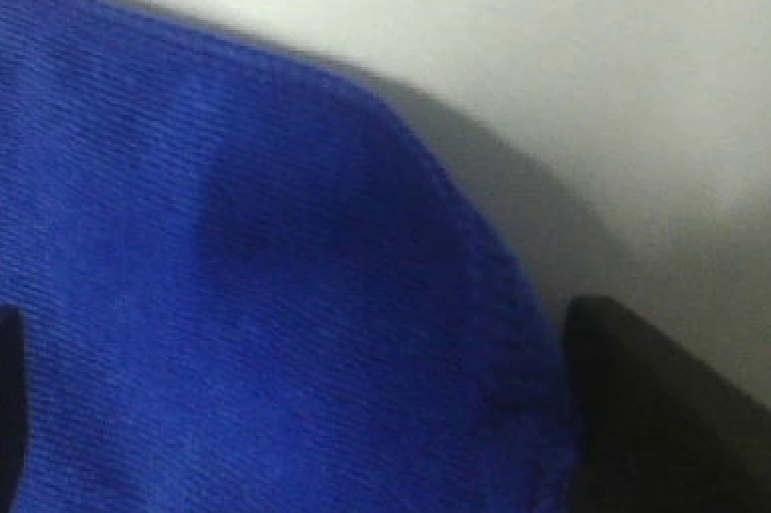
the deep-blue towel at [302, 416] from gripper fingertips	1.0in
